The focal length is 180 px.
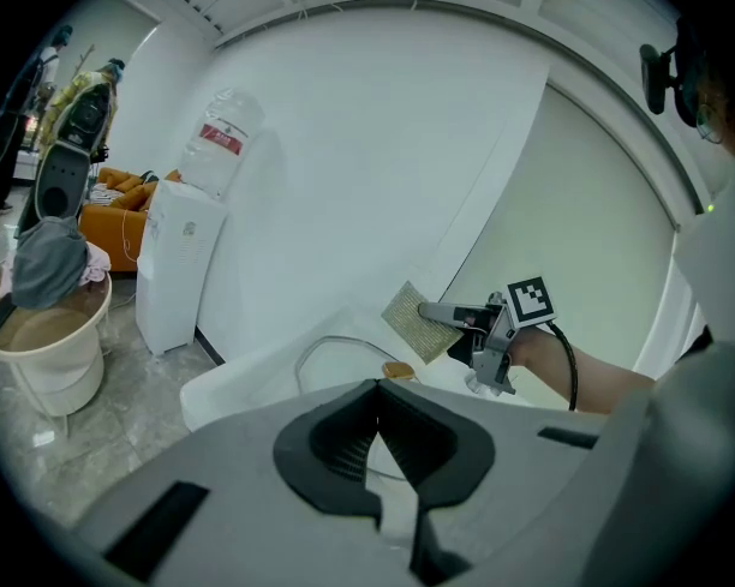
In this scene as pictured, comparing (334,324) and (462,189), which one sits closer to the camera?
(334,324)

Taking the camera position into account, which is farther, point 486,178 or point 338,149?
point 338,149

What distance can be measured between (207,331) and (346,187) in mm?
1131

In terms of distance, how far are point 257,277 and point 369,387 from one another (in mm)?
819

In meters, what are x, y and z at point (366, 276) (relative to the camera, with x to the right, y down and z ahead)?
(-0.002, -0.057, 0.609)

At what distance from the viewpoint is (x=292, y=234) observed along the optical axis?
0.676 meters

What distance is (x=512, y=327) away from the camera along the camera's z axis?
0.619 feet

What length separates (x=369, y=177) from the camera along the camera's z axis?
0.580 m

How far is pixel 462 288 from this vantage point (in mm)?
680

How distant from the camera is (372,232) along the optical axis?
0.593 meters

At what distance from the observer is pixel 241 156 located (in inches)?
26.53

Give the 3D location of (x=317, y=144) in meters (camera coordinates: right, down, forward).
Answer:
(-0.212, -0.623, 0.622)

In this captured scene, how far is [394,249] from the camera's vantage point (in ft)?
1.896

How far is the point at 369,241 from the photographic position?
0.598 metres

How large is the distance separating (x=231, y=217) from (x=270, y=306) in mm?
522

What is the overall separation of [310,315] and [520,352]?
64.6cm

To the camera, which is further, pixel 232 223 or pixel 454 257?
pixel 232 223

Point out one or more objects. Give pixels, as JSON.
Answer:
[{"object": "red label", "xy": [221, 137]}]
